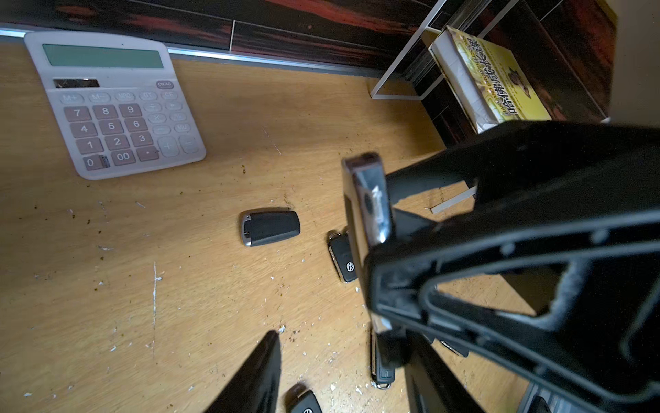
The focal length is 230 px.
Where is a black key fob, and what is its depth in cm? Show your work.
Location: (270, 227)
Endpoints: (240, 230), (299, 221)
Span in pixels = √((299 - 240)² + (230 - 221)²) = 60 px
Actual span ≈ 7.6 cm
Distance = focal length × actual span / span in pixels = 230 × 7.6 / 60 = 29.1 cm
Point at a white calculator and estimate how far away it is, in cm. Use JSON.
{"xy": [114, 104], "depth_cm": 25.6}
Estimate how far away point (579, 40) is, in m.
0.438
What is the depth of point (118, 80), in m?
0.263
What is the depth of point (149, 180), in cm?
26.5
